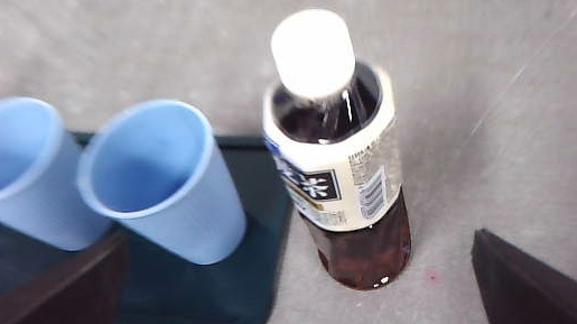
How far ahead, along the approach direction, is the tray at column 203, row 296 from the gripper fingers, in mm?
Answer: approximately 184 mm
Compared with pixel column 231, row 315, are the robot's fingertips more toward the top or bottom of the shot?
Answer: top
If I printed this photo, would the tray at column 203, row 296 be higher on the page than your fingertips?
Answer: no
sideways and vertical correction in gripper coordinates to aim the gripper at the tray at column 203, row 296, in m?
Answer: left 0.069 m, down 0.168 m
